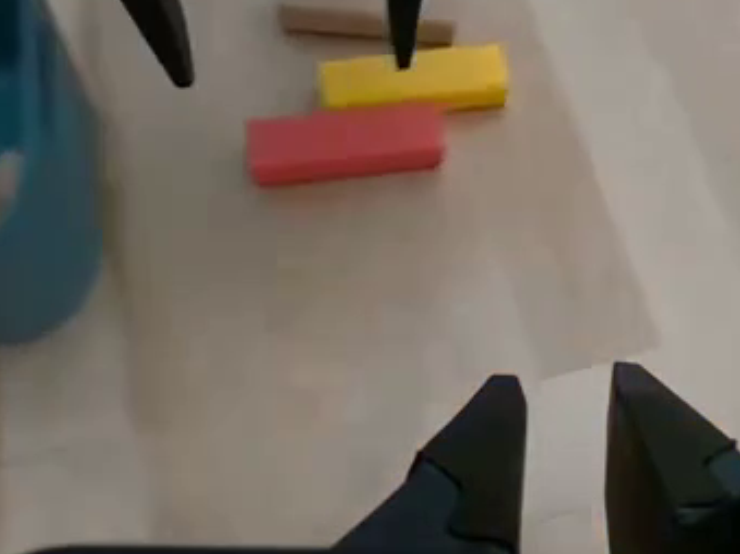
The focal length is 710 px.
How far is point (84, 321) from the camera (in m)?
0.254
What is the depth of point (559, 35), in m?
0.314
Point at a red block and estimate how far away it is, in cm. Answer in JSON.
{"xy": [356, 142], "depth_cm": 27.2}
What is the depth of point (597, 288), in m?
0.270
